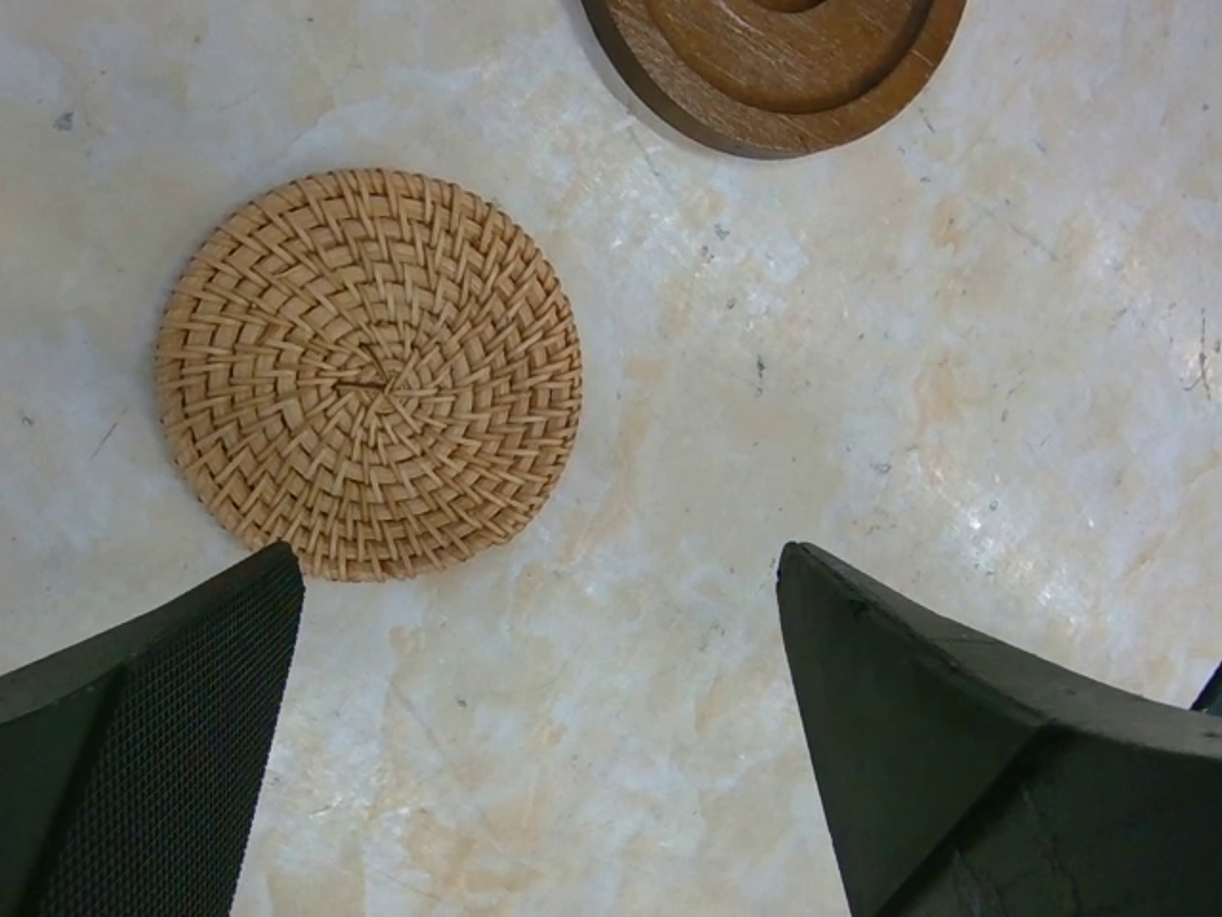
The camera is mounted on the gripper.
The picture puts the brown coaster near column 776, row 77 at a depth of 8.1 in.
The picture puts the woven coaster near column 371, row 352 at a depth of 7.6 in.
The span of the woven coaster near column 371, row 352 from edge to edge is 3.9 in.
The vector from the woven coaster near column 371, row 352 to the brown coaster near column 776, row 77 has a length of 4.8 in.
